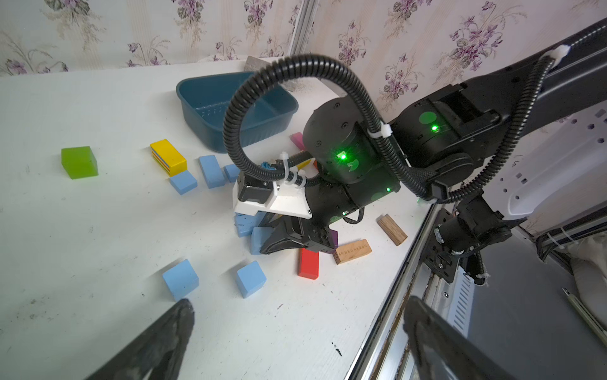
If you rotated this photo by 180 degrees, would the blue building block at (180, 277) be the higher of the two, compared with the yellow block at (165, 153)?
yes
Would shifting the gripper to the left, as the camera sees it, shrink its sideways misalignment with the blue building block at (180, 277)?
yes
